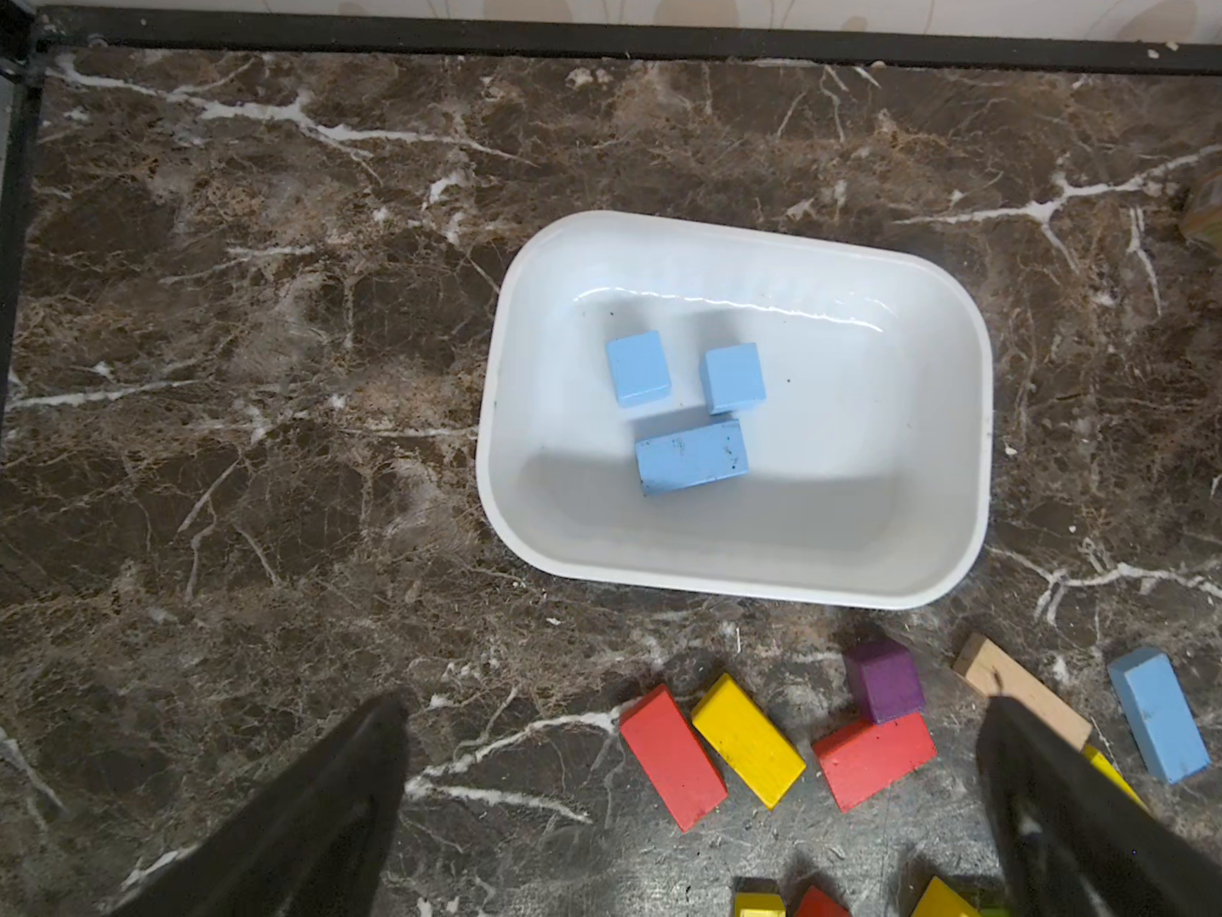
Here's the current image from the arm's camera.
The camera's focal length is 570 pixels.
Side to side, the width of the glossy white tub is about 16.5 cm.
The maximum extent of the glossy white tub is roughly 24.5 cm.
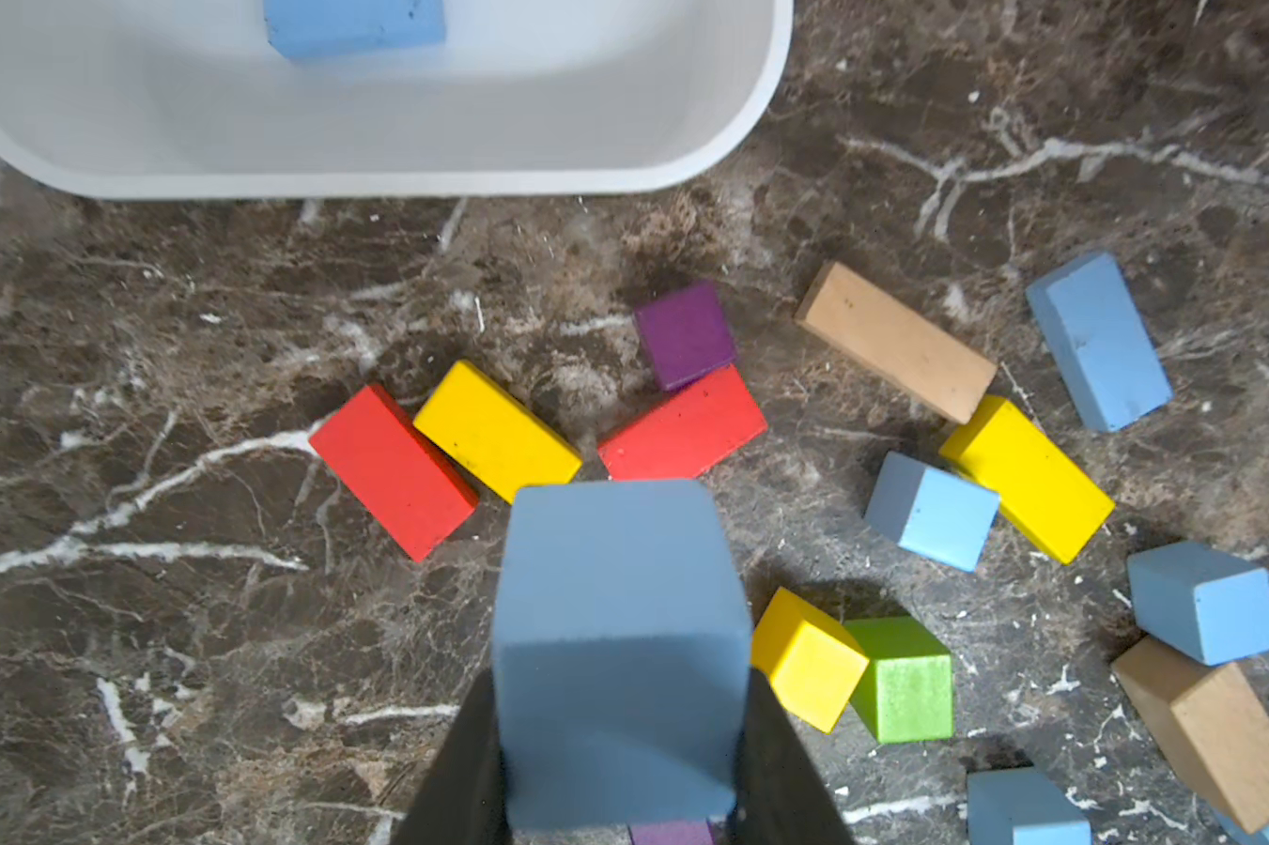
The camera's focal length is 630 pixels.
The maximum extent of the brick is roughly 6.4 cm.
